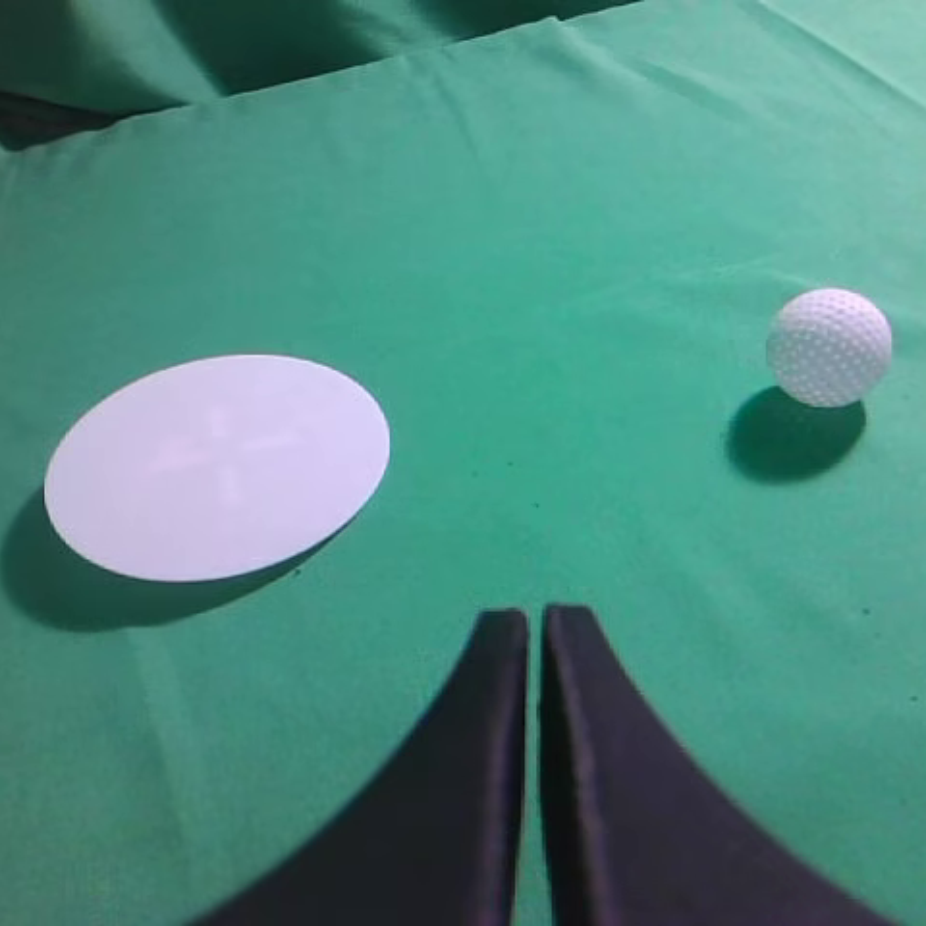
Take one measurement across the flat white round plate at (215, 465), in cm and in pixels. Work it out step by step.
Real size ≈ 11.7 cm
Opposite edges: (52, 522), (380, 413)
Size in the image = √((380 − 52)² + (522 − 413)²) = 346 px
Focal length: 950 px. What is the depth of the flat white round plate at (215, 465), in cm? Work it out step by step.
Depth = focal length × real size ÷ size in the image = 950 × 11.7 ÷ 346 = 32.1 cm
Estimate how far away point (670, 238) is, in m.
0.438
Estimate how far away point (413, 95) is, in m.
0.628
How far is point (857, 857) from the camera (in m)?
0.218
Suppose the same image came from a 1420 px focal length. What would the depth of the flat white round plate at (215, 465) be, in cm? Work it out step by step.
Depth = focal length × real size ÷ size in the image = 1420 × 11.7 ÷ 346 = 48.0 cm
